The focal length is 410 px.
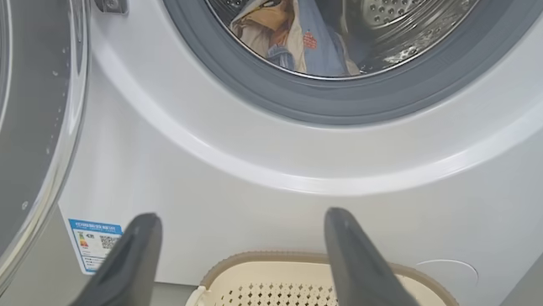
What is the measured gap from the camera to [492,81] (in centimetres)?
35.5

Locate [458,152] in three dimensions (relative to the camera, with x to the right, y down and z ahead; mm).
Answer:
(175, 0, 393)

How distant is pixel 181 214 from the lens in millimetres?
444

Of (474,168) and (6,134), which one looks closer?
(6,134)

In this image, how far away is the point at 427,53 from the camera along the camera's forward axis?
0.38 m

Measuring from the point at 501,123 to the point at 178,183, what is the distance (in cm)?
30.6

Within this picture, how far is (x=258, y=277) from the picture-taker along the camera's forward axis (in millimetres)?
453

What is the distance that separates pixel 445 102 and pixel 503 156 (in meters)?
0.07

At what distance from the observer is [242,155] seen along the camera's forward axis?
1.340 ft

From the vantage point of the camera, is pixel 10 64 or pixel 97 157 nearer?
pixel 10 64

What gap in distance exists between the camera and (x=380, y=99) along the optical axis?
369 millimetres

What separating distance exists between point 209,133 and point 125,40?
4.43 inches

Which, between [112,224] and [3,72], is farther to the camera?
[112,224]

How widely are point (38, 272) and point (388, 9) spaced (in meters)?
0.61

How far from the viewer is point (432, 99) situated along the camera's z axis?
367 mm

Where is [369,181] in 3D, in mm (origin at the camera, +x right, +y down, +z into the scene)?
(97, 28, 416)

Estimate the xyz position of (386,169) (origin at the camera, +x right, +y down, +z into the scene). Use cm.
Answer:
(11.2, 1.6, 41.1)

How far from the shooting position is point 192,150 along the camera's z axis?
15.41 inches

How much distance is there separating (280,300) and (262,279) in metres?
0.04

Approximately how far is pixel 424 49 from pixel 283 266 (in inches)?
10.30

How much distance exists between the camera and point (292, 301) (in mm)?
476
